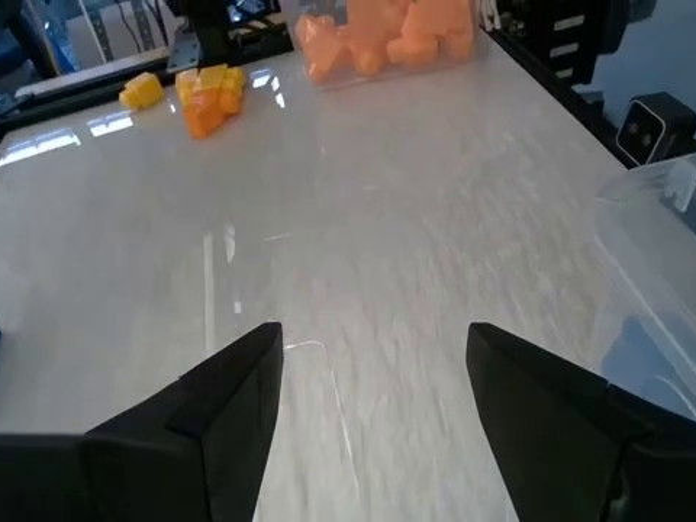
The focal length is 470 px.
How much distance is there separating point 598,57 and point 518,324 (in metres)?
0.66

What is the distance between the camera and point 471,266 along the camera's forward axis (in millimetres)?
368

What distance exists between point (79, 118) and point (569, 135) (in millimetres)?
656

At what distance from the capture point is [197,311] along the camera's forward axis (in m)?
0.38

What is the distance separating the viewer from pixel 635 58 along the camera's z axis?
2.03 metres

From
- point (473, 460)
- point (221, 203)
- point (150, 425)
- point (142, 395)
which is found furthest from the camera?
point (221, 203)

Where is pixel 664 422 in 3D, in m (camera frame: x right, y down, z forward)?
(0.042, 0.021, 0.064)

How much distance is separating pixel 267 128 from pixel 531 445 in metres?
0.53

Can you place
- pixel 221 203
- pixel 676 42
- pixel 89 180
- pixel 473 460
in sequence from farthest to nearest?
pixel 676 42 → pixel 89 180 → pixel 221 203 → pixel 473 460

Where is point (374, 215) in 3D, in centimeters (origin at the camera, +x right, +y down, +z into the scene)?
(2.3, -4.1, 42.4)

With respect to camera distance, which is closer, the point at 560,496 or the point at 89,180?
the point at 560,496

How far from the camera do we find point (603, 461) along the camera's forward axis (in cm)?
6.3

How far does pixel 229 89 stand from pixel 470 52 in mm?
298

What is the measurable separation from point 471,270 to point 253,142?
307mm

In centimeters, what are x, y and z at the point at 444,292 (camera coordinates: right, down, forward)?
(7.1, 2.3, 35.6)

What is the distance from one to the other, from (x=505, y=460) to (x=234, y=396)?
54 millimetres

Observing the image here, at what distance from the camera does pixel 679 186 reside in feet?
0.62

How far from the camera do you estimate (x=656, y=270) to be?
6.29 inches

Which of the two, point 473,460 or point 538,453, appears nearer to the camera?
point 538,453

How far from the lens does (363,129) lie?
0.52 metres

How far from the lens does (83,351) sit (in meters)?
0.37

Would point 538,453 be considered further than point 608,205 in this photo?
No

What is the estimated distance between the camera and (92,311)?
40.4cm
